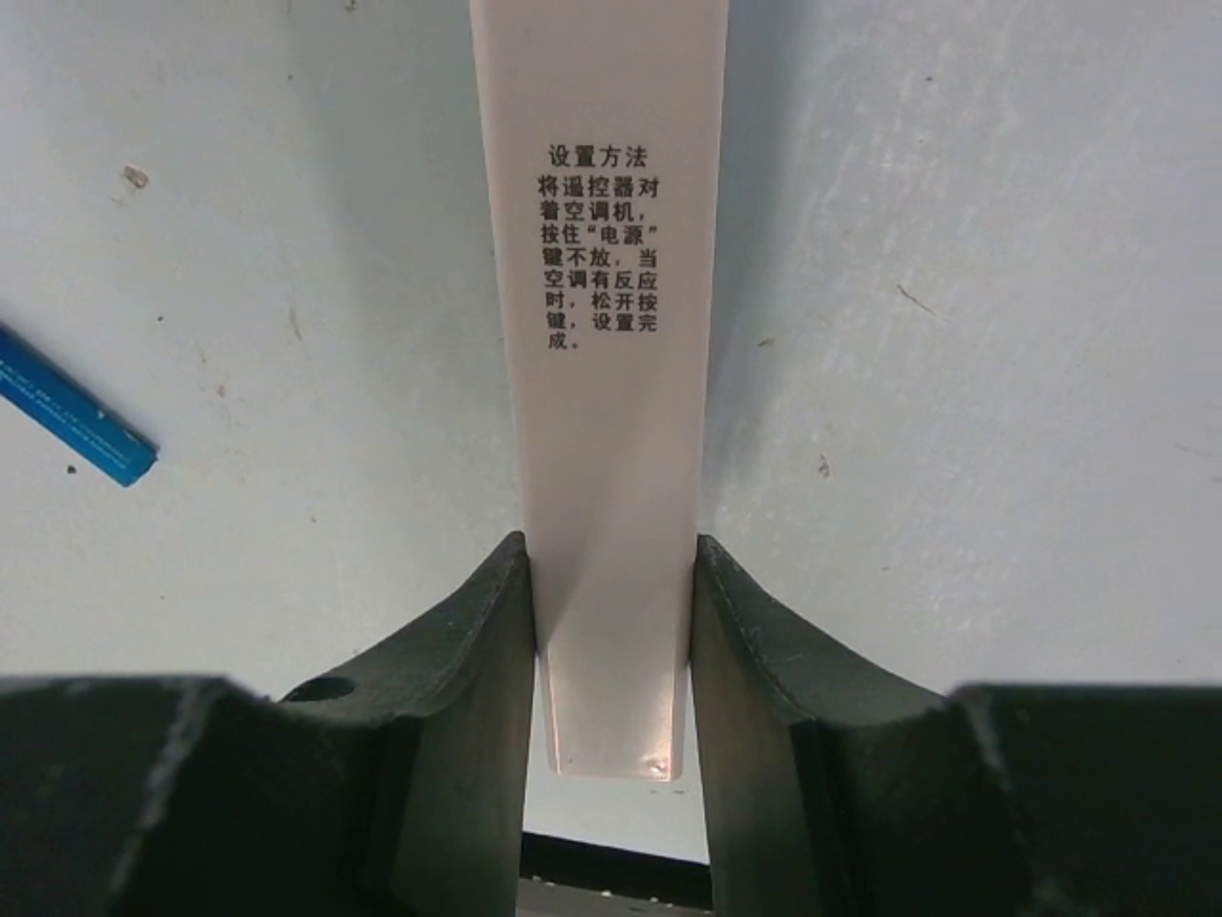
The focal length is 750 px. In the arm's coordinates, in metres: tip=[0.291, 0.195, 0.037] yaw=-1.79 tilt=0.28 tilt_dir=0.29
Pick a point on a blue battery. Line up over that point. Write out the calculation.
Blue battery: at (35, 386)
Going straight down, the gripper lands at: (613, 547)
Error right in the picture ≈ -0.131 m
Error up in the picture ≈ 0.021 m
Picture right, in the arm's axes = (cos(yaw), sin(yaw)) = (cos(-1.79), sin(-1.79)) = (-0.217, -0.976)
Picture up, in the arm's axes = (-sin(yaw), cos(yaw)) = (0.976, -0.217)
Move = error right × picture right + error up × picture up = -0.131 × (-0.217, -0.976) + 0.021 × (0.976, -0.217) = (0.049, 0.123) m
Target = tip + move = (0.291, 0.195) + (0.049, 0.123) = (0.340, 0.318) m
Distance to move = √(0.049² + 0.123²) = 0.132 m
Lined up before the move (within 0.02 m)? 0.132 ≥ 0.02, so no
